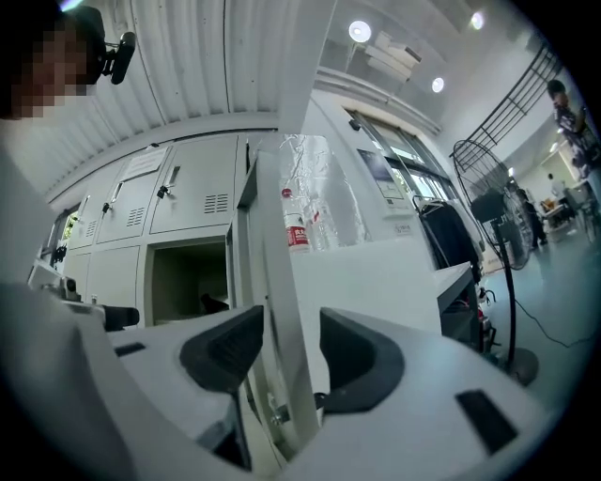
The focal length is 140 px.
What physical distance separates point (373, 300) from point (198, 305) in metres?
0.713

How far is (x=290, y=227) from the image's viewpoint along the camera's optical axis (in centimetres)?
37.7

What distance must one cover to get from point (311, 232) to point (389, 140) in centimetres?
381.9

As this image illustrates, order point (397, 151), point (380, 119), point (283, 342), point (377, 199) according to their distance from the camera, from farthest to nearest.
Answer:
1. point (380, 119)
2. point (397, 151)
3. point (377, 199)
4. point (283, 342)

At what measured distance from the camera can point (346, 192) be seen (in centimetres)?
55.4

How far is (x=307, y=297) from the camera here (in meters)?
0.280

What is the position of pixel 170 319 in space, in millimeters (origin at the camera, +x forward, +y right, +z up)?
(339, -401, -258)

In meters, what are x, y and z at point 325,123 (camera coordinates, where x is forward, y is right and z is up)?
(1.485, 0.403, 1.492)

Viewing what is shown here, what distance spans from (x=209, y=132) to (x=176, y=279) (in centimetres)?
144.1

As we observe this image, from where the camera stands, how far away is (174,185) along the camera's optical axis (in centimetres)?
36.3

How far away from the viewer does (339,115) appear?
5.509 feet

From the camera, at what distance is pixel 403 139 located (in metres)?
2.860

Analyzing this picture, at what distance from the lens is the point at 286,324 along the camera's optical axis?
0.095m

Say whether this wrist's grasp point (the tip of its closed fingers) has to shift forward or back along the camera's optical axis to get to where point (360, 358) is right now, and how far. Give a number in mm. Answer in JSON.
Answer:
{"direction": "back", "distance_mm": 55}

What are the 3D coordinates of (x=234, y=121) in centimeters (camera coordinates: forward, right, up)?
(106.7, -56.8, 114.2)

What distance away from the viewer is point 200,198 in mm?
363

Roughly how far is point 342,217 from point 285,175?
0.275 m

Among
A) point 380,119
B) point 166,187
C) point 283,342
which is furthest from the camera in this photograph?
point 380,119

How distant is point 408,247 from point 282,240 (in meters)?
0.437

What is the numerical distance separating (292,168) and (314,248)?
377mm

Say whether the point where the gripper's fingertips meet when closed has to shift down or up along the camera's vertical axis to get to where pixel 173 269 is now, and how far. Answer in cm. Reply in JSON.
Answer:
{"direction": "down", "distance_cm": 4.9}

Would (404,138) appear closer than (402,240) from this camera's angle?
No

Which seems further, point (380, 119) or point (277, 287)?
point (380, 119)

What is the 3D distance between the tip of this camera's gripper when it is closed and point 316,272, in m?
0.200

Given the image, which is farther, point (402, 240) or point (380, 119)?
point (380, 119)

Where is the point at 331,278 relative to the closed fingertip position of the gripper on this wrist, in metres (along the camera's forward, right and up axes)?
(0.192, 0.090, -0.030)

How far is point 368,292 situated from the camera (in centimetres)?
29.9
